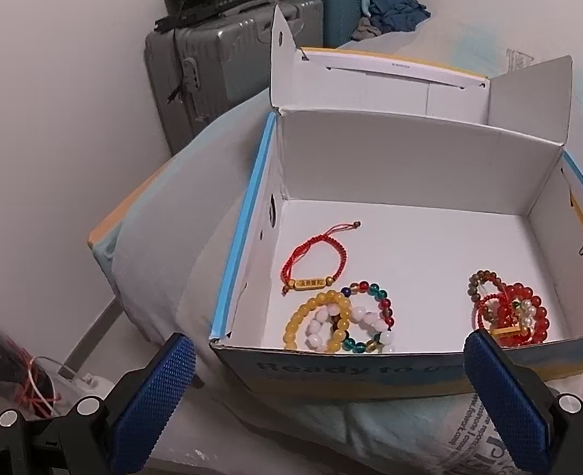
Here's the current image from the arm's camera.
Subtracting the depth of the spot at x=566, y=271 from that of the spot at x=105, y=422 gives -212 mm.
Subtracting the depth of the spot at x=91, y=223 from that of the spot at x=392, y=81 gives -266 mm.
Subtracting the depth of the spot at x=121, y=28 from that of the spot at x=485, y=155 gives -283 mm.
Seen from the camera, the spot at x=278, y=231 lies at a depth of 365 mm.
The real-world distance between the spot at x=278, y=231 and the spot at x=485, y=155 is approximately 246 mm.
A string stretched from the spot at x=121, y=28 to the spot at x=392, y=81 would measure 625 mm.
